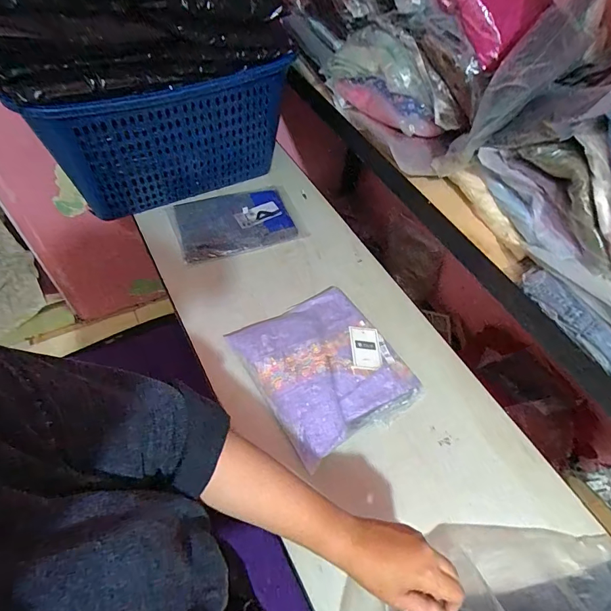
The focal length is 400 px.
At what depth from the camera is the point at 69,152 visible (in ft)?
2.418

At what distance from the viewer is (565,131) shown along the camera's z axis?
58.2 cm

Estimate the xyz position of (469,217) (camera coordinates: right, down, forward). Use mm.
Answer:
(316, -169, 773)

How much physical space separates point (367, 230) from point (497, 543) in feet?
3.546

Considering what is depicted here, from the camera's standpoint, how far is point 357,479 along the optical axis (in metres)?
0.640

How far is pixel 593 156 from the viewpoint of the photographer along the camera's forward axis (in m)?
0.582

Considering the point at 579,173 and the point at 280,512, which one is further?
the point at 579,173

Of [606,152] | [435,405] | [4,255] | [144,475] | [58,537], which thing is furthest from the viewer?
[4,255]

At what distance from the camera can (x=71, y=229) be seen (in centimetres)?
124.9

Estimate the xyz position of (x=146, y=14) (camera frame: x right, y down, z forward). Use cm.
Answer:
(-25.9, -47.5, 65.6)

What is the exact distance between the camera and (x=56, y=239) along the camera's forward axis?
4.147ft

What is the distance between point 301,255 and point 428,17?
0.492 meters

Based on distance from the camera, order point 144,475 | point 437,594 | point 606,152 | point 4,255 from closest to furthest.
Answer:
point 144,475
point 437,594
point 606,152
point 4,255

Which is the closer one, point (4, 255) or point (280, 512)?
point (280, 512)

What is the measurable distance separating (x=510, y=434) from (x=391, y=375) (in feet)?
0.772

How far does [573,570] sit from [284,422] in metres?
0.457

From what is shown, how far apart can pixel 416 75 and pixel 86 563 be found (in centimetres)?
83.4

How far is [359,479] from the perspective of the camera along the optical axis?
0.639 m

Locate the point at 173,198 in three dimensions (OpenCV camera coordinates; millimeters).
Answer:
(-308, -251, 939)

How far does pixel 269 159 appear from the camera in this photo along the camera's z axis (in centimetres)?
101.7

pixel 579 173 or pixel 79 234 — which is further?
pixel 79 234

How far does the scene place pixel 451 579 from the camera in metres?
0.409

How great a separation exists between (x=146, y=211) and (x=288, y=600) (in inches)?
42.69
